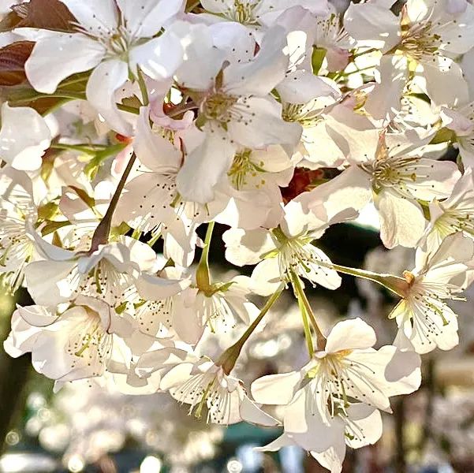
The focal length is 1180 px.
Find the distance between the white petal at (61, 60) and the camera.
Maybe 22.4 centimeters.
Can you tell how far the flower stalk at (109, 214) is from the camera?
It's roughly 24.6 centimeters from the lens.
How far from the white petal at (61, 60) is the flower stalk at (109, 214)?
It's about 3.7 centimeters.
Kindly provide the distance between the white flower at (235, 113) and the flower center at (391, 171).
About 4.7 centimeters, straight-line.
